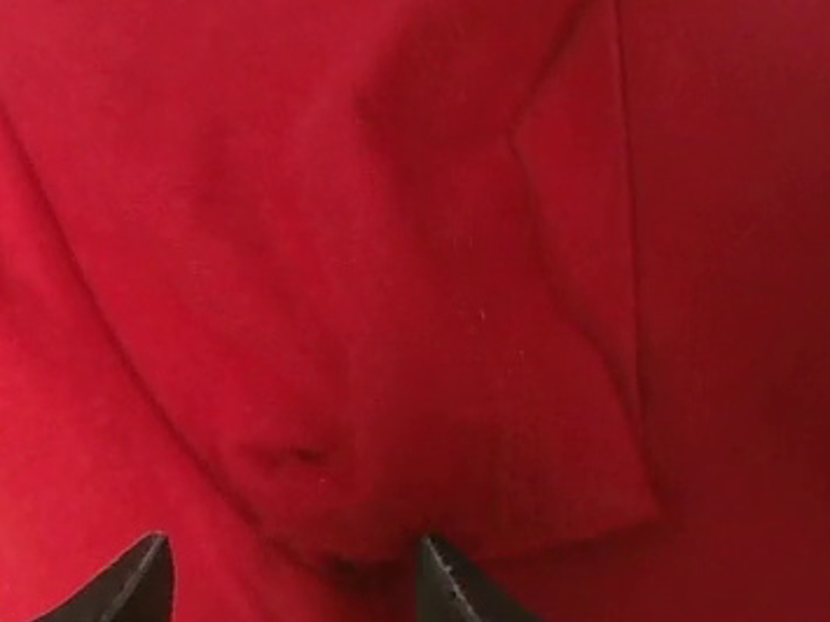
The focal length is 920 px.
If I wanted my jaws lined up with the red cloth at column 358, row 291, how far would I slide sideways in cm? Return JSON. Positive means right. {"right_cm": 1.1}
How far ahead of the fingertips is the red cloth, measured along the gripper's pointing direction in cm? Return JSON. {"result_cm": 3.3}
